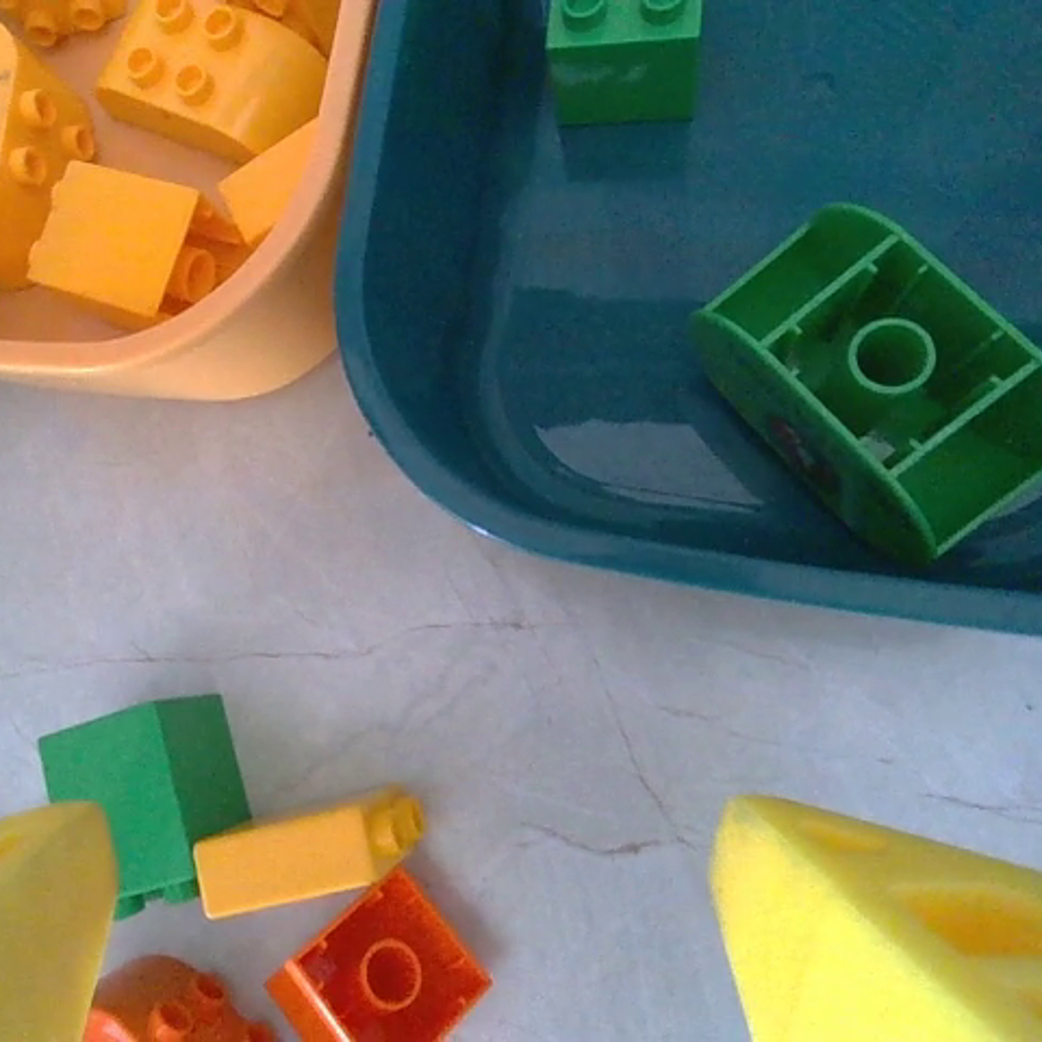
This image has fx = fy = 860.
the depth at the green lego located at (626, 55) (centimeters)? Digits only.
17.9

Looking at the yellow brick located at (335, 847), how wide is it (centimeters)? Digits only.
1.6

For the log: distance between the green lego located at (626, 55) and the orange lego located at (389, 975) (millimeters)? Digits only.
199

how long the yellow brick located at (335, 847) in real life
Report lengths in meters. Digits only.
0.049

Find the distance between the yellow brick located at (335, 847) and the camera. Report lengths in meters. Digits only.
0.170

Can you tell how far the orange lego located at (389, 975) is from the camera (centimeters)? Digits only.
17.6

